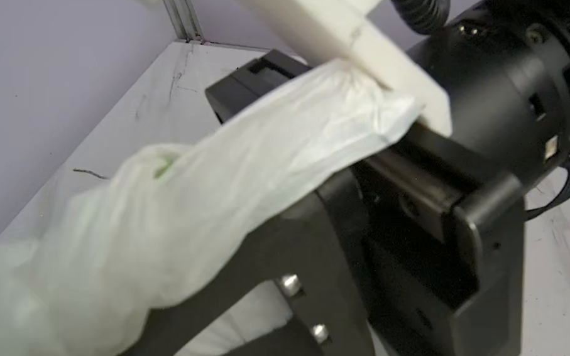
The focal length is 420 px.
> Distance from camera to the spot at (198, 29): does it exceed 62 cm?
Yes.
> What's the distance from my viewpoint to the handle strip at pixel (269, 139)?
8.3 cm.
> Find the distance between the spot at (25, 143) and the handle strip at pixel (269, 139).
57.9 cm.
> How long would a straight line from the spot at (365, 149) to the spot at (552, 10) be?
6.8 cm.
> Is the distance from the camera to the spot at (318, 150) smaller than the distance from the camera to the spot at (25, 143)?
Yes.
